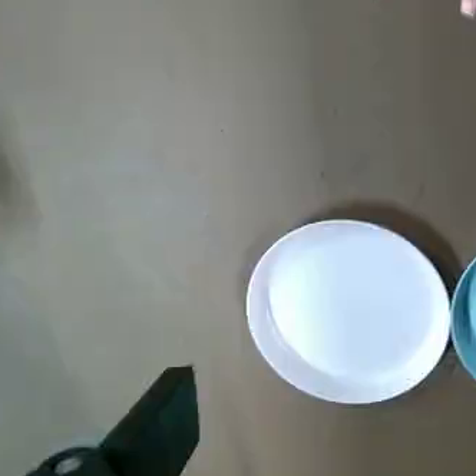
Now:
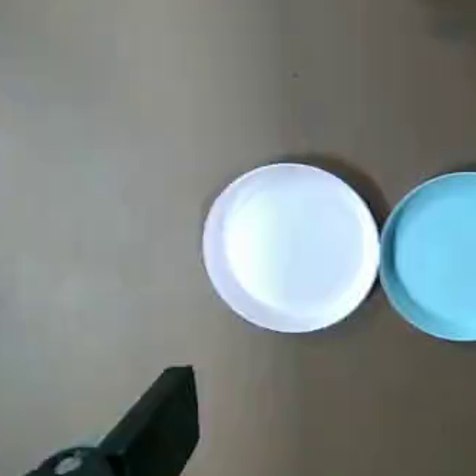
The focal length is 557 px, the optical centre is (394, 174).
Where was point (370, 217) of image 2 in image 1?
[438, 276]
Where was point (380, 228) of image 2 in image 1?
[451, 288]
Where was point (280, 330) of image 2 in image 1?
[339, 401]
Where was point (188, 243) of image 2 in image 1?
[230, 306]
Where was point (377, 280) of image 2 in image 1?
[450, 345]
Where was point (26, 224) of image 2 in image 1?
[55, 290]
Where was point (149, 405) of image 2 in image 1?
on the gripper
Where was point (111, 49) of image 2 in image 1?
[121, 94]
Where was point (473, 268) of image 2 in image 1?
out of view
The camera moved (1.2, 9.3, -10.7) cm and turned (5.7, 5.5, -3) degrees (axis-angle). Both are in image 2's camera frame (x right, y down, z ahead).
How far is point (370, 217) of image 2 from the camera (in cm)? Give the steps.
Same point in image 1: (438, 276)
Lens distortion: small
Corrected for the turn = (438, 276) rotated by (-5.7, -5.5, 3) degrees = (378, 335)
Disparity in y = 335 - 217 = 118 px
Pixels from centre = 335 - 174 = 161 px
Depth = (focal length * move down - pixels from centre * move ahead) / disparity = (557 * 9.3 - 161 * (-10.7)) / 118 = (5180.1 - (-1722.7)) / 118 = 6902.8 / 118 = 58.5 cm
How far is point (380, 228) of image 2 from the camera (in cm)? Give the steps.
Same point in image 1: (451, 288)
Lens distortion: small
Corrected for the turn = (451, 288) rotated by (-5.7, -5.5, 3) degrees = (390, 348)
Disparity in y = 348 - 228 = 120 px
Pixels from centre = 348 - 174 = 174 px
Depth = (focal length * move down - pixels from centre * move ahead) / disparity = (557 * 9.3 - 174 * (-10.7)) / 120 = (5180.1 - (-1861.8)) / 120 = 7041.9 / 120 = 58.7 cm
